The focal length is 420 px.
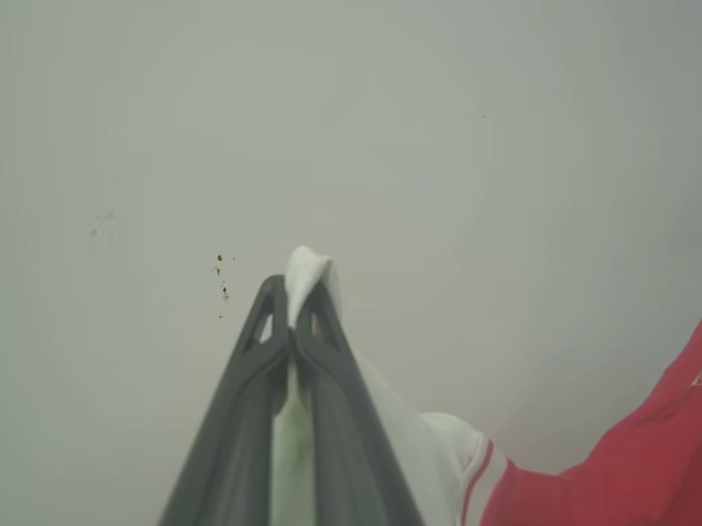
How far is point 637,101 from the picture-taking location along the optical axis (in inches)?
18.64

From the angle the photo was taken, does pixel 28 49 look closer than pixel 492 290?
Yes

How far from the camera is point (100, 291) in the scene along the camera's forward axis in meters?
0.337

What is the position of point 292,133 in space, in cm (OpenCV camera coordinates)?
(-5.4, -12.2, 38.5)

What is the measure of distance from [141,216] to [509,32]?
15.98 inches

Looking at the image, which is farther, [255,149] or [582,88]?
[582,88]

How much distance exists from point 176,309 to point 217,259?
0.060m

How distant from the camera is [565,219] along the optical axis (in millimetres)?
480

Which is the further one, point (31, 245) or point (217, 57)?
point (217, 57)

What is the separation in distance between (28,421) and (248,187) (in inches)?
10.99

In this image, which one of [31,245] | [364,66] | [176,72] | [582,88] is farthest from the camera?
[582,88]

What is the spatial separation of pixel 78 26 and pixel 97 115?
0.261 feet

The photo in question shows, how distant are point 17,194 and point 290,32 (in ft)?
0.921

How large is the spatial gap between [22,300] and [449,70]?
0.446 meters

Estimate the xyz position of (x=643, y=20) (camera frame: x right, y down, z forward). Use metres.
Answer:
(0.315, -0.261, 0.460)

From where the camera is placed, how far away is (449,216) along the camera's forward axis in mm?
440

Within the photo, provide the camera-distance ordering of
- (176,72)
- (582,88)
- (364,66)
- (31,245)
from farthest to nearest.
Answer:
(582,88)
(364,66)
(176,72)
(31,245)

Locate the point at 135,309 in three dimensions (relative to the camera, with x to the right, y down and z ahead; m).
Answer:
(-0.191, 0.042, 0.351)

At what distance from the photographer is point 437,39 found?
418 mm

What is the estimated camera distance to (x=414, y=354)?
0.472 metres

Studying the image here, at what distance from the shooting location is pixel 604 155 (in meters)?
0.476

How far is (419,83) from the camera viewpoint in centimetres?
41.6

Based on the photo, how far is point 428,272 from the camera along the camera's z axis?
0.450 meters
